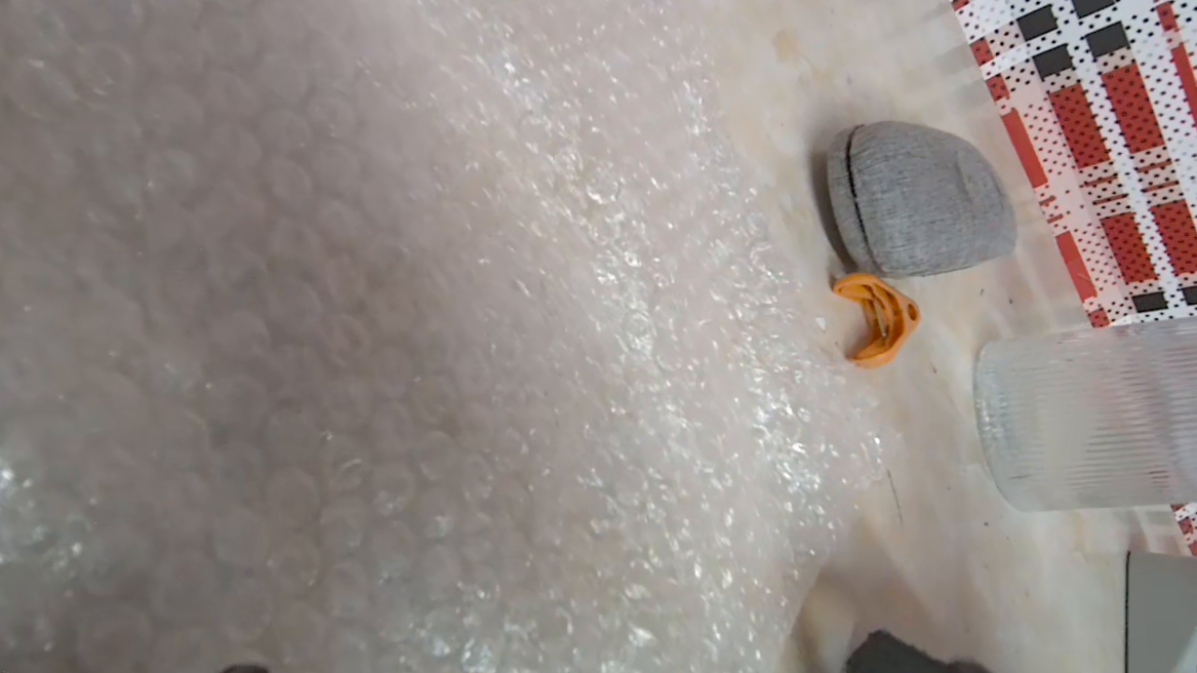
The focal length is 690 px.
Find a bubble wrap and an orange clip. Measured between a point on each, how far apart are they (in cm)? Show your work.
Bubble wrap: pixel (201, 294), depth ≈ 11.9 cm
Orange clip: pixel (891, 311), depth ≈ 28.6 cm
Gap in the image plane ≈ 19.1 cm
Depth gap = 28.6 - 11.9 = 16.7 cm
Distance = sqrt(gap in the image plane^2 + depth gap^2) = sqrt(19.1^2 + 16.7^2) = 25.4 cm
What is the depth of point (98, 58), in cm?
11.6
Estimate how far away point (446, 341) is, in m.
0.15
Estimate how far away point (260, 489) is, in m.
0.12
